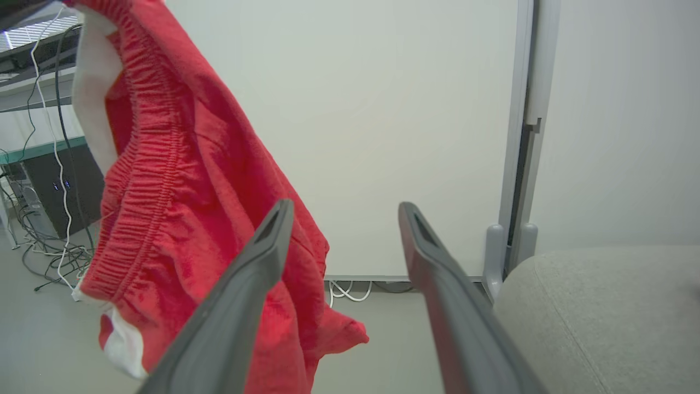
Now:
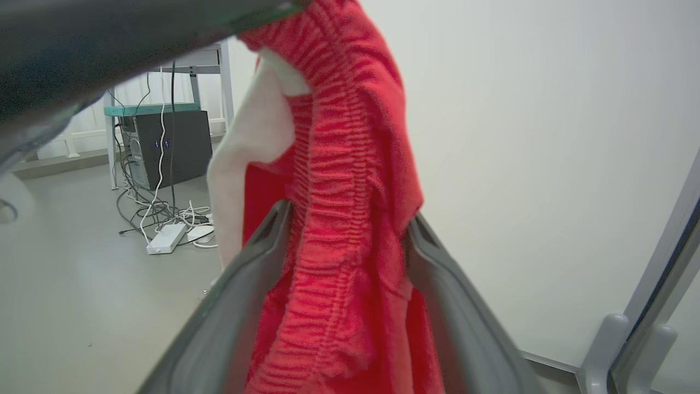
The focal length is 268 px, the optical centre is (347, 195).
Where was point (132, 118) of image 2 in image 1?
[18, 164]
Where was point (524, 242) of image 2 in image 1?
[414, 187]
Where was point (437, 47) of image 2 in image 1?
[307, 40]
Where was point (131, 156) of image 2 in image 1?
[28, 207]
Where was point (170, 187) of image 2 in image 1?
[85, 230]
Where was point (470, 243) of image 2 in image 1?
[376, 199]
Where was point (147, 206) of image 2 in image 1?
[61, 255]
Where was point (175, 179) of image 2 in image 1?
[88, 220]
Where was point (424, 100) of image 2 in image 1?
[308, 87]
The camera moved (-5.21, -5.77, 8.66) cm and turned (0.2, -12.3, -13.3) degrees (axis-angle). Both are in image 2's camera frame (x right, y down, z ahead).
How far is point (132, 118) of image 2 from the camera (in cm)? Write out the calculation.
Same point in image 1: (18, 164)
Lens distortion: too large to triangulate
Depth by eye ≈ 141.3 cm
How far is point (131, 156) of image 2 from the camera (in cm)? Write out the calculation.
Same point in image 1: (28, 207)
Lens distortion: too large to triangulate
Depth by eye ≈ 155.7 cm
